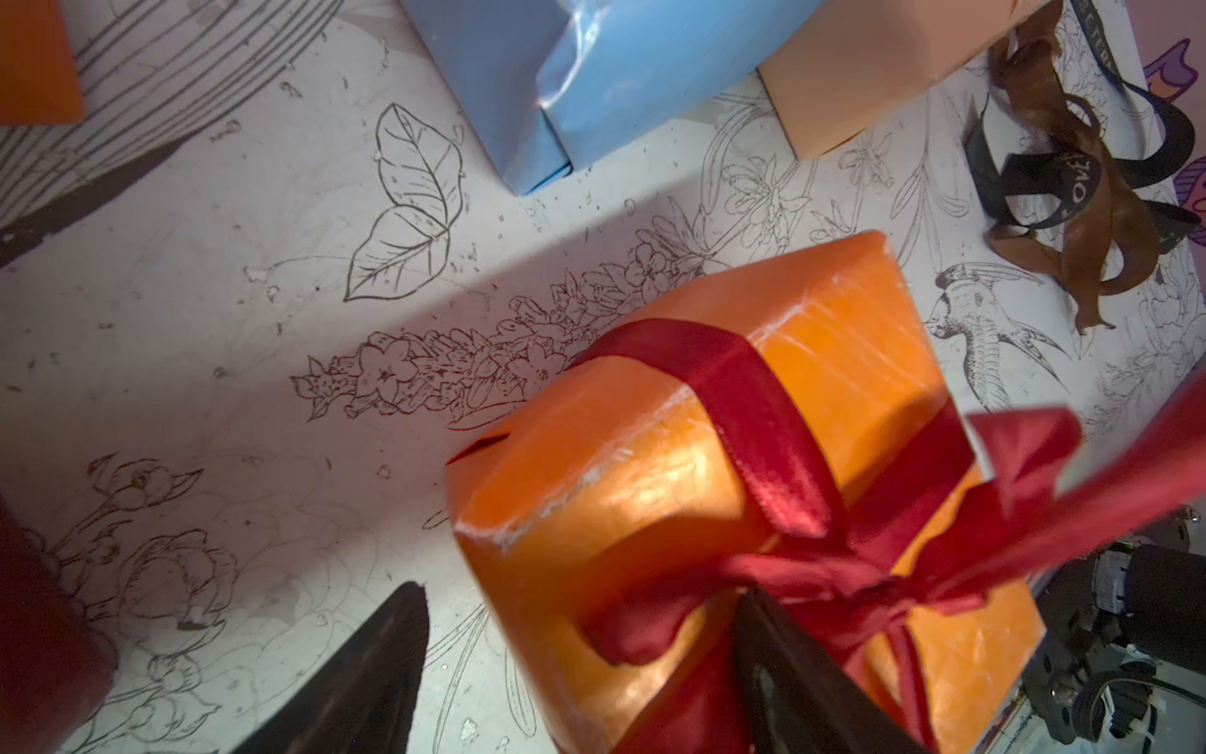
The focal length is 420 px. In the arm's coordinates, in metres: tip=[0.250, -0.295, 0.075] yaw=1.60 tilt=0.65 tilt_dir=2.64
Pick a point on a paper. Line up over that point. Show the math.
Paper: at (232, 438)
Where the gripper would land: (582, 609)
Offset right in the picture ≈ -0.088 m
Offset up in the picture ≈ 0.035 m
Picture right, in the arm's axes = (cos(yaw), sin(yaw)) = (cos(1.60), sin(1.60)) = (-0.029, 1.000)
Picture up, in the arm's axes = (-sin(yaw), cos(yaw)) = (-1.000, -0.029)
Move = offset right · picture right + offset up · picture up = -0.088 · (-0.029, 1.000) + 0.035 · (-1.000, -0.029) = (-0.032, -0.089) m
New position = tip + move = (0.250, -0.295) + (-0.032, -0.089) = (0.218, -0.384) m
Distance to move = √((-0.032)² + (-0.089)²) = 0.095 m
Already lined up (within 0.02 m)? 0.095 ≥ 0.02, so no
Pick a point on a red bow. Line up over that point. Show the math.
Red bow: at (814, 558)
Where the gripper would land: (582, 609)
Offset right in the picture ≈ 0.042 m
Offset up in the picture ≈ 0.013 m
Picture right, in the arm's axes = (cos(yaw), sin(yaw)) = (cos(1.60), sin(1.60)) = (-0.029, 1.000)
Picture up, in the arm's axes = (-sin(yaw), cos(yaw)) = (-1.000, -0.029)
Move = offset right · picture right + offset up · picture up = 0.042 · (-0.029, 1.000) + 0.013 · (-1.000, -0.029) = (-0.014, 0.042) m
New position = tip + move = (0.250, -0.295) + (-0.014, 0.042) = (0.236, -0.253) m
Distance to move = √((-0.014)² + 0.042²) = 0.044 m
Already lined up (within 0.02 m)? 0.044 ≥ 0.02, so no
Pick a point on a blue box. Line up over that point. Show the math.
Blue box: at (567, 76)
Where the gripper would land: (582, 609)
Offset right in the picture ≈ -0.006 m
Offset up in the picture ≈ 0.113 m
Picture right, in the arm's axes = (cos(yaw), sin(yaw)) = (cos(1.60), sin(1.60)) = (-0.029, 1.000)
Picture up, in the arm's axes = (-sin(yaw), cos(yaw)) = (-1.000, -0.029)
Move = offset right · picture right + offset up · picture up = -0.006 · (-0.029, 1.000) + 0.113 · (-1.000, -0.029) = (-0.113, -0.009) m
New position = tip + move = (0.250, -0.295) + (-0.113, -0.009) = (0.137, -0.304) m
Distance to move = √((-0.113)² + (-0.009)²) = 0.113 m
Already lined up (within 0.02 m)? 0.113 ≥ 0.02, so no
